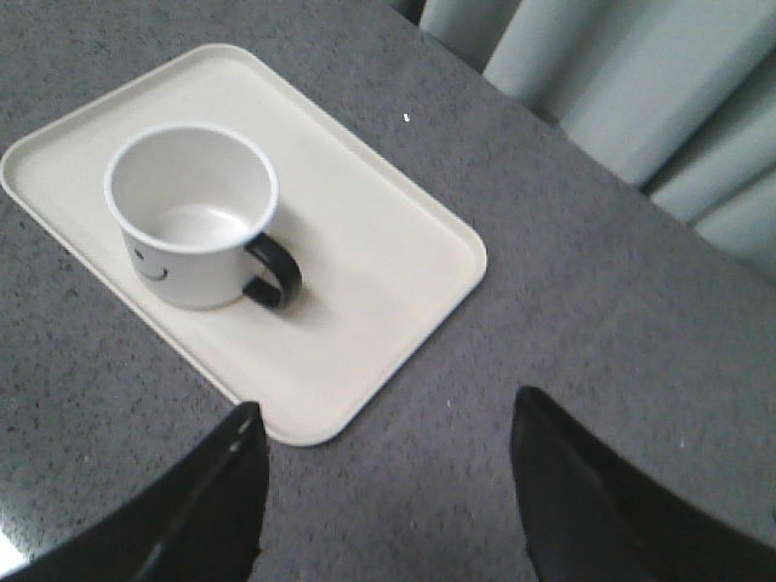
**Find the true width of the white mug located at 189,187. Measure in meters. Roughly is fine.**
0.09 meters.

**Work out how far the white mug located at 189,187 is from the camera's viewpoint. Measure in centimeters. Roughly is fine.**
41 centimeters.

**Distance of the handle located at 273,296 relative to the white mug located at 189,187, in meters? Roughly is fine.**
0.10 meters.

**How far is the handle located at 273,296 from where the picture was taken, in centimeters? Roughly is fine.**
39 centimeters.

